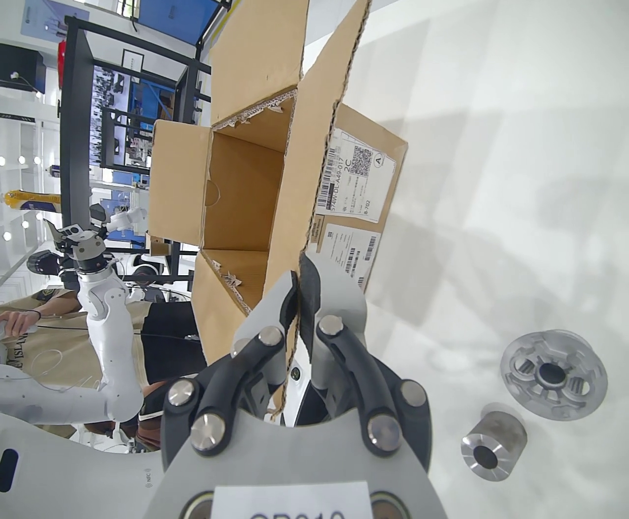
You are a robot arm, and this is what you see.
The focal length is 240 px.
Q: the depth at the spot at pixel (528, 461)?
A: 18.2 cm.
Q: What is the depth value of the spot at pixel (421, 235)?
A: 27.6 cm.
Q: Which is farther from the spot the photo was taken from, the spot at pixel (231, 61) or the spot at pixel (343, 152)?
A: The spot at pixel (231, 61).
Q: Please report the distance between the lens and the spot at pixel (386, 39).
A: 31.8 cm.
